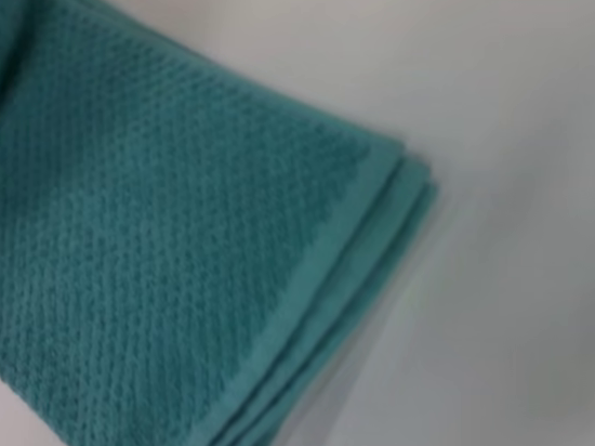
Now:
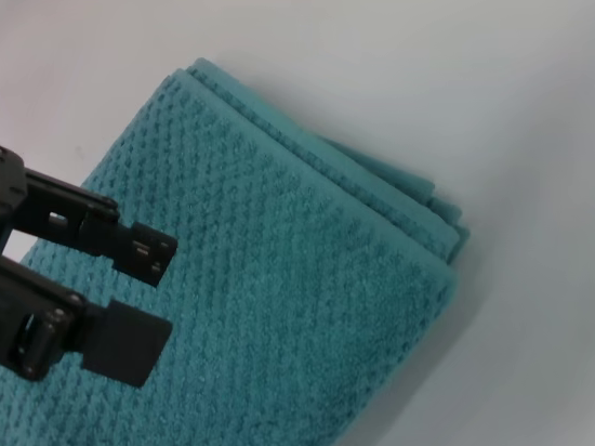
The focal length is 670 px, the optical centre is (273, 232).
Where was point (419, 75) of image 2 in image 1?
[437, 54]
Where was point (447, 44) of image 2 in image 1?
[466, 23]
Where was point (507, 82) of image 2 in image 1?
[528, 61]
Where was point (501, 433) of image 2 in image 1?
[521, 420]
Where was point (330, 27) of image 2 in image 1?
[345, 6]
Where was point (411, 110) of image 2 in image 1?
[429, 91]
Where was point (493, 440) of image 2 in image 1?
[514, 427]
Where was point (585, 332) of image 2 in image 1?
out of view
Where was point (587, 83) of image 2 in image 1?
out of view
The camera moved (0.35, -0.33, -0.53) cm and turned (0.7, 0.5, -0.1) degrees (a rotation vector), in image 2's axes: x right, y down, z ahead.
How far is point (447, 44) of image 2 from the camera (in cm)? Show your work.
In image 1: (466, 23)
Lens distortion: small
With the camera's turn undone = (466, 23) rotated by (-0.7, -0.5, 0.1) degrees = (459, 33)
Shift in x = 459 − 447 = 12 px
Pixels from centre = 459 − 273 = 186 px
Depth = (focal length × move right − pixels from centre × move ahead) ÷ shift = (670 × 0.35 − 186 × (-0.53)) ÷ 12 = (234.5 − (-98.58)) ÷ 12 = 333.08 ÷ 12 = 27.8 cm
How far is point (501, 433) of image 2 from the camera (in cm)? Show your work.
In image 1: (521, 420)
Lens distortion: small
With the camera's turn undone = (521, 420) rotated by (-0.7, -0.5, 0.1) degrees = (515, 429)
Shift in x = 515 − 501 = 14 px
Pixels from centre = 515 − 273 = 242 px
Depth = (focal length × move right − pixels from centre × move ahead) ÷ shift = (670 × 0.35 − 242 × (-0.53)) ÷ 14 = (234.5 − (-128.26)) ÷ 14 = 362.76 ÷ 14 = 25.9 cm
